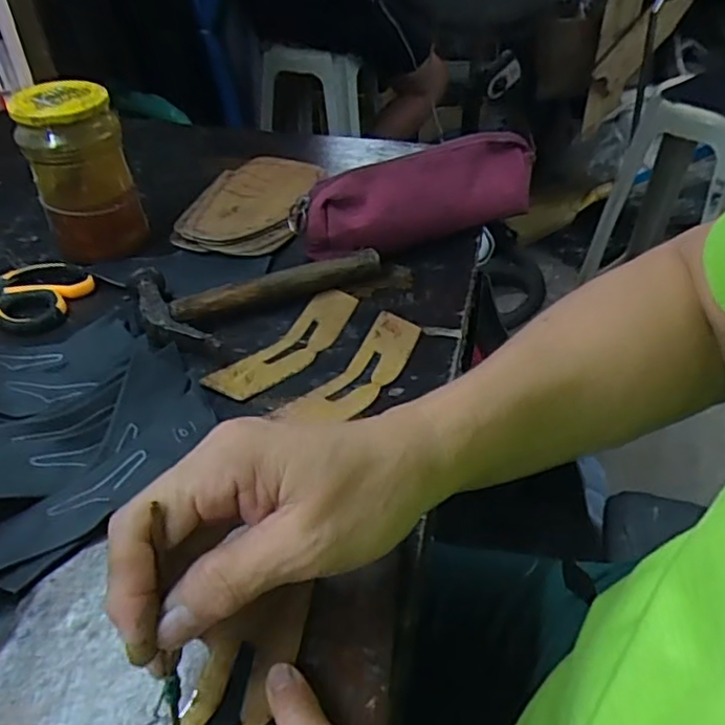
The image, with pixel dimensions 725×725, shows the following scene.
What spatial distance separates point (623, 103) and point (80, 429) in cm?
182.5

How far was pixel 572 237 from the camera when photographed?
185.9 centimetres

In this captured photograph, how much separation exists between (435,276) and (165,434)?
10.33 inches

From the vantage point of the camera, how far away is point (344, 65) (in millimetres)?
1721

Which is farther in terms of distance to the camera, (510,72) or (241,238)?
(510,72)

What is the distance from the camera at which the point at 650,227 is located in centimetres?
181.3

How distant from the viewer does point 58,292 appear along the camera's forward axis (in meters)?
0.507

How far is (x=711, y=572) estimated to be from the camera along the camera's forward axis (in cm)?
20.3

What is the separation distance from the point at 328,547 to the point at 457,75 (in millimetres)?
2040

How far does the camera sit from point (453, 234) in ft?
1.843

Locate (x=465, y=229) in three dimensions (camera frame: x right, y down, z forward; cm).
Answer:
(9.1, -11.6, 56.5)

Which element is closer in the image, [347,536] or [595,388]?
[347,536]

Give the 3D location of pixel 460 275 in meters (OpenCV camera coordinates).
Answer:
(0.081, -0.072, 0.531)

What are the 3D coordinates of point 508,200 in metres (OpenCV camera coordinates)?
(0.131, -0.145, 0.577)

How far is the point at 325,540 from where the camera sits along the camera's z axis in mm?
216

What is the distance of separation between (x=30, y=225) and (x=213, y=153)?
21.1cm

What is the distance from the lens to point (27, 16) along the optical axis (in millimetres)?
1216

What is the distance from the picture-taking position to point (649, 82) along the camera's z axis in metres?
1.710

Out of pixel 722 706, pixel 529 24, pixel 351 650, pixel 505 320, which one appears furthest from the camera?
pixel 505 320

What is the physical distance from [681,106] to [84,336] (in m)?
1.226

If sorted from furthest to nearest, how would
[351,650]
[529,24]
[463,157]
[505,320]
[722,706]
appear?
[505,320] → [529,24] → [463,157] → [351,650] → [722,706]

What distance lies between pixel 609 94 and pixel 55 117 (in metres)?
1.667

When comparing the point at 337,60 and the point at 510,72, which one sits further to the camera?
the point at 337,60
